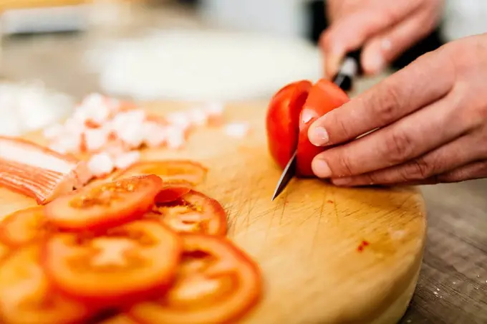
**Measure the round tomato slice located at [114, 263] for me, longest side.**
approximately 64mm

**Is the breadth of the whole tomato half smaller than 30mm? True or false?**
false

